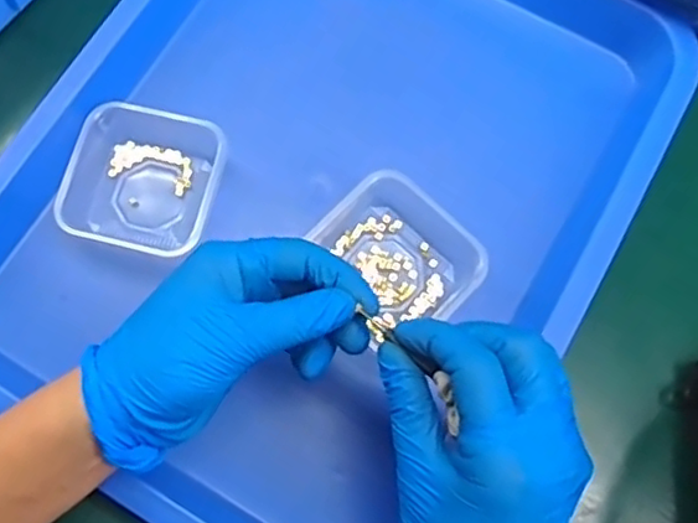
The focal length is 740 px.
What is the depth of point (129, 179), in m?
0.394
